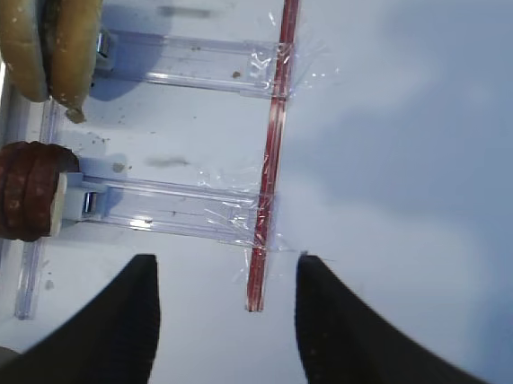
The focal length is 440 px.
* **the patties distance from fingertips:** 7.5 in
